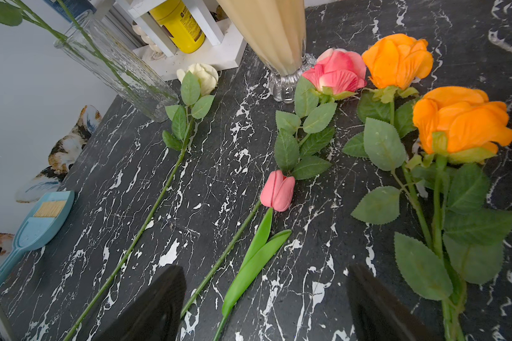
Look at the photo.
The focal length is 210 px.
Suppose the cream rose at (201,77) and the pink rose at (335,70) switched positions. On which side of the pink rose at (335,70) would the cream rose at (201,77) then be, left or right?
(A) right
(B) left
(A) right
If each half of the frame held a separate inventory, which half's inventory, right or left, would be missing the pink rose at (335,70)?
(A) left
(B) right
(A) left
